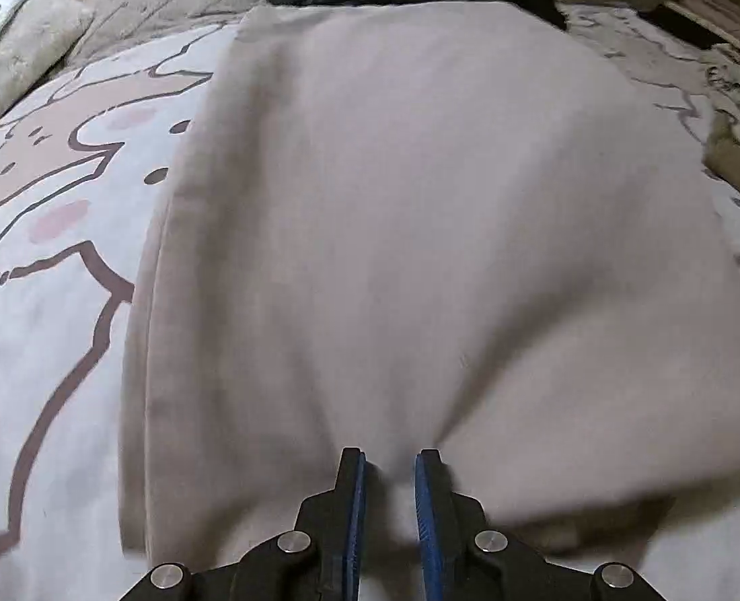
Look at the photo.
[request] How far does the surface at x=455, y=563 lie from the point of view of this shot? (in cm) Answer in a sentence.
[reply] The distance between the lens and the surface at x=455, y=563 is 6.6 centimeters.
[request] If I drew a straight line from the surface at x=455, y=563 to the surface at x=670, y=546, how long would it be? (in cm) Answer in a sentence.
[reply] The segment joining the surface at x=455, y=563 and the surface at x=670, y=546 has a length of 10.3 centimeters.
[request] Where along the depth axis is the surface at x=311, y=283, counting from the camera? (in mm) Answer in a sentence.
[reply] The range from the camera to the surface at x=311, y=283 is 148 millimeters.
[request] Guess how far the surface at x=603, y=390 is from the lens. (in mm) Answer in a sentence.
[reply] The estimated depth of the surface at x=603, y=390 from the camera is 102 millimeters.
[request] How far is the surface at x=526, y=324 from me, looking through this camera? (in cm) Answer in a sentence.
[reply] In camera coordinates, the surface at x=526, y=324 has a depth of 11.9 centimeters.
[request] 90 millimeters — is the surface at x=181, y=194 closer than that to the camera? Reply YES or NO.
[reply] NO
